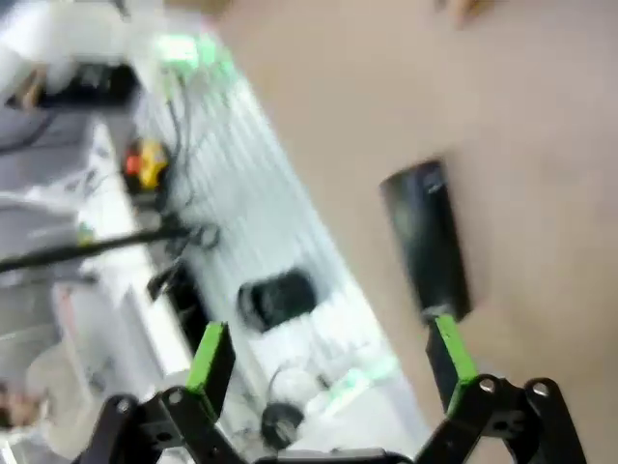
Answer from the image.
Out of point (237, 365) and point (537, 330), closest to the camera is point (537, 330).
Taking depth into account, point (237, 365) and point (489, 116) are 27 inches apart.
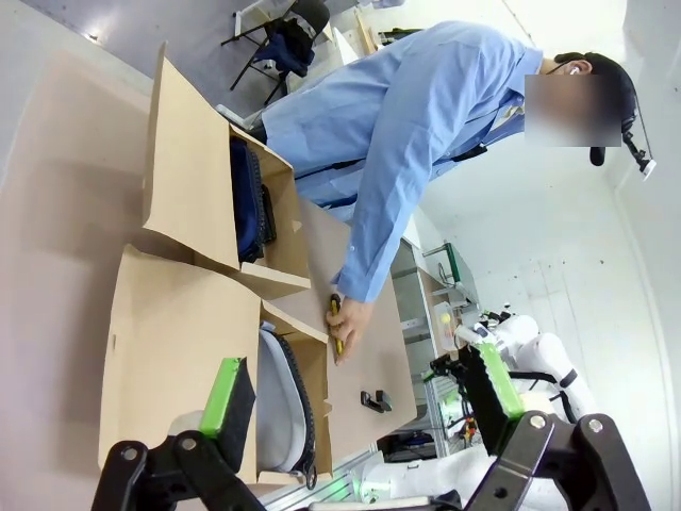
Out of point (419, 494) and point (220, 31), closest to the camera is point (419, 494).
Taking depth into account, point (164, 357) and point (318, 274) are 21 inches apart.
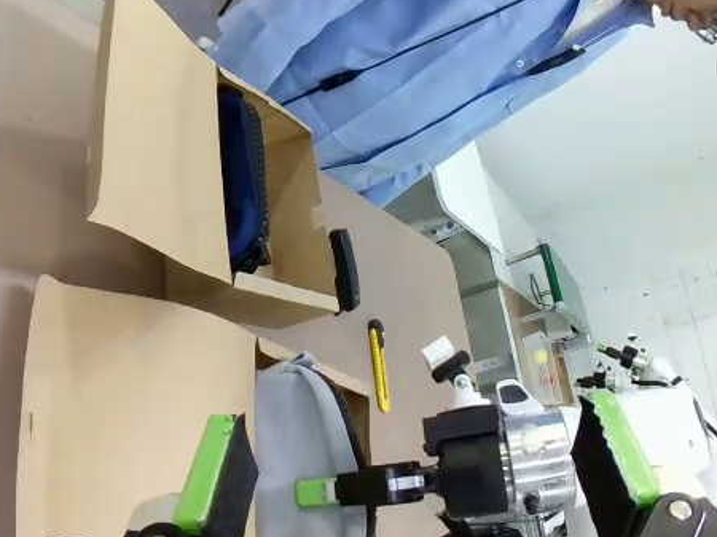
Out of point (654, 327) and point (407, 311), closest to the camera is point (407, 311).
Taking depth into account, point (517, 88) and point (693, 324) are 108 inches apart.
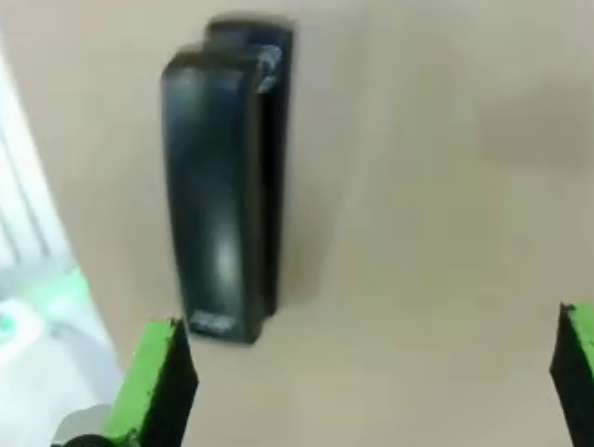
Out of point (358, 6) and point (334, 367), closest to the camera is point (358, 6).
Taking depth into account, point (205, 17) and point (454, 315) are 6 inches apart.
